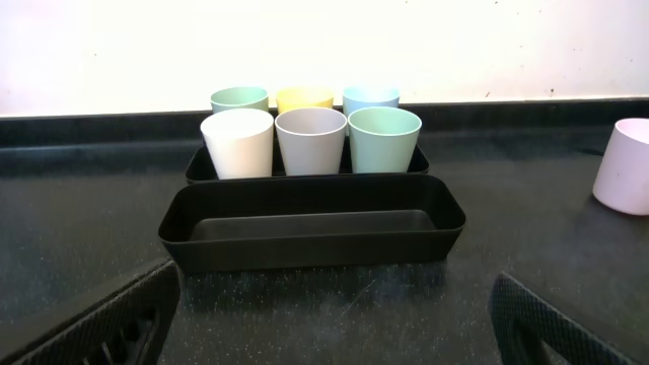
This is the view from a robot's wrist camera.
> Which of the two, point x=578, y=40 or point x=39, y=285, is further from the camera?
Point x=578, y=40, I'd say.
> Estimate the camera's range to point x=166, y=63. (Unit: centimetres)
Point x=166, y=63 sits about 49.8 cm away.
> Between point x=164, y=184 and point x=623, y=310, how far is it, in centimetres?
It comes to 48.7 cm.
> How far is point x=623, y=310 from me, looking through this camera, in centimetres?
The camera is 26.4 cm from point x=623, y=310.
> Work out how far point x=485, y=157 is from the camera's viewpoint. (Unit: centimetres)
Around 48.0 cm.
